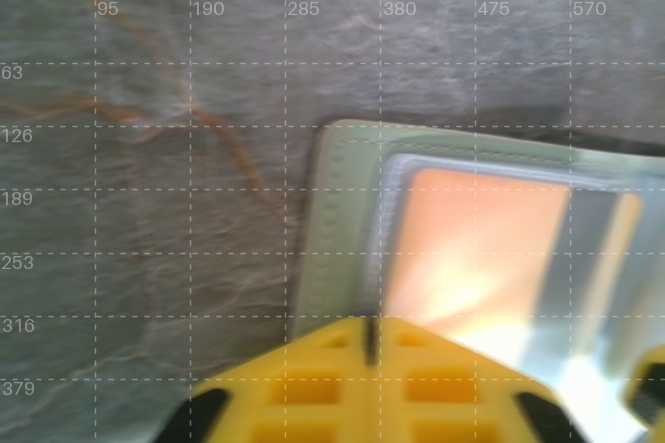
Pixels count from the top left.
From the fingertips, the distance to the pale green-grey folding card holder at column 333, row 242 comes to 24 mm.
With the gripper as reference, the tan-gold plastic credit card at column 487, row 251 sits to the right.
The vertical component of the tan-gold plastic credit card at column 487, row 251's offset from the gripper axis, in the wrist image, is 12 mm up.
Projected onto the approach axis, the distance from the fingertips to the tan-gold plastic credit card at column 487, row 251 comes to 14 mm.
